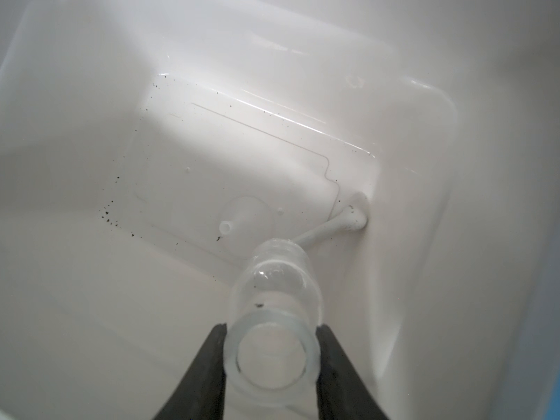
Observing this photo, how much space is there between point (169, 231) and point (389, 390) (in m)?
0.235

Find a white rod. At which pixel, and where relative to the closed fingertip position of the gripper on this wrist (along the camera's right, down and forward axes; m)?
(334, 223), offset (0.058, -0.036, 0.144)

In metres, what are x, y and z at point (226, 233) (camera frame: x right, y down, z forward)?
(-0.059, 0.024, 0.256)

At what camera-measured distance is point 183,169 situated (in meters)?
0.261

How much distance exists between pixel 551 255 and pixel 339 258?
0.174 meters

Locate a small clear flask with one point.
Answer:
(276, 287)

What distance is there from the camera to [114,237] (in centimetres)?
26.6

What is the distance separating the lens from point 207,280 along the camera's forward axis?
257 millimetres

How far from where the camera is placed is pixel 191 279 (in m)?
0.258

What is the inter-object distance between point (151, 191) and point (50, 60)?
0.131 metres

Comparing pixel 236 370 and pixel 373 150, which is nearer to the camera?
pixel 236 370

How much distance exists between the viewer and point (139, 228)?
26.4cm

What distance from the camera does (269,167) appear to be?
0.253 m

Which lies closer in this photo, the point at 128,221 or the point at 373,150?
the point at 373,150

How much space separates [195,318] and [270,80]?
0.785 ft

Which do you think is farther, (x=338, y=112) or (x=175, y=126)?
(x=175, y=126)

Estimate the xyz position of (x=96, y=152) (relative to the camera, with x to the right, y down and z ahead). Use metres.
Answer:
(-0.192, -0.056, 0.239)

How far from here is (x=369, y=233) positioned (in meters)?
0.222

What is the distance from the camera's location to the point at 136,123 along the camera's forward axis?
0.266 meters
